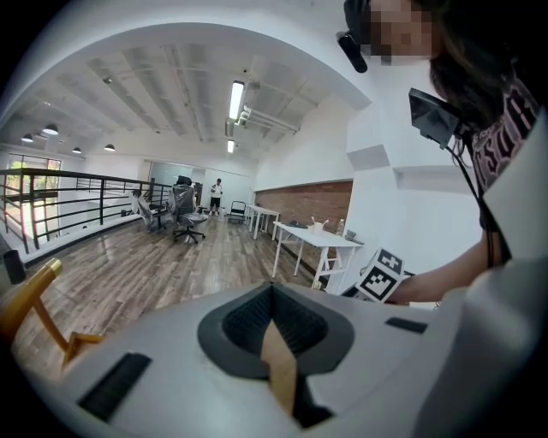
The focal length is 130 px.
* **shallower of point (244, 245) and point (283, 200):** Point (244, 245).
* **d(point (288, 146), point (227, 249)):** 282 centimetres.
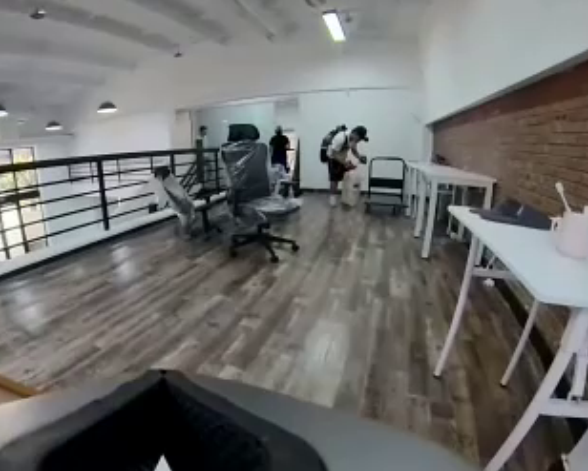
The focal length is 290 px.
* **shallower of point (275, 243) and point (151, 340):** Point (151, 340).
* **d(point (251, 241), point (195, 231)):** 68 centimetres.
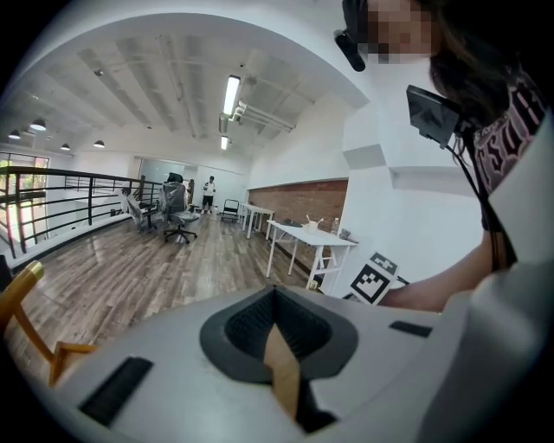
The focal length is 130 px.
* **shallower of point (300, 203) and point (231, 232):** Point (300, 203).
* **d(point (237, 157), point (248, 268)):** 520 centimetres.
